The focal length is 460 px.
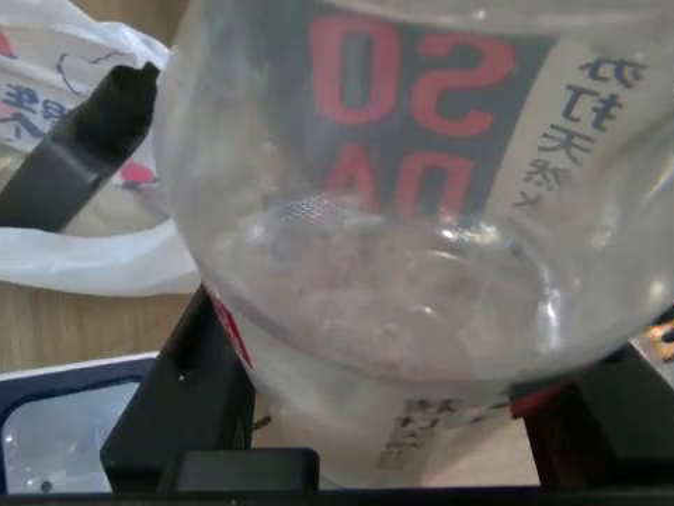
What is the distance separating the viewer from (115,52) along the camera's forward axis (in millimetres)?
371

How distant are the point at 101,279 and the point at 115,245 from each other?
0.067 feet

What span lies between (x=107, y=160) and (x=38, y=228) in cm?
5.7

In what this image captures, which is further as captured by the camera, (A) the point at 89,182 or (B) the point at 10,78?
(B) the point at 10,78

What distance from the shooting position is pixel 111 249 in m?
0.25

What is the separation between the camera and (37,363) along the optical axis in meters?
0.26

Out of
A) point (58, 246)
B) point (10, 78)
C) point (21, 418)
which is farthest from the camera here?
point (10, 78)

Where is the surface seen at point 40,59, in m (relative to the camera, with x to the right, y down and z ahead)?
(-0.232, -0.151, 0.354)

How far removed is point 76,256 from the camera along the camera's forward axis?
0.24m

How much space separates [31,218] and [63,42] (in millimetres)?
193

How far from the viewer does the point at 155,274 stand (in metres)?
0.27

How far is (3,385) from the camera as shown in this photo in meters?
0.19

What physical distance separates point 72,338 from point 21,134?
6.09 inches

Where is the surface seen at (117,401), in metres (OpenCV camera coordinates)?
(-0.106, 0.071, 0.220)

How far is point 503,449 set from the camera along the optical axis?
0.42 metres

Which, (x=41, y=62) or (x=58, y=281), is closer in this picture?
(x=58, y=281)

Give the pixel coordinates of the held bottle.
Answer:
(392,225)

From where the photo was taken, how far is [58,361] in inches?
10.59
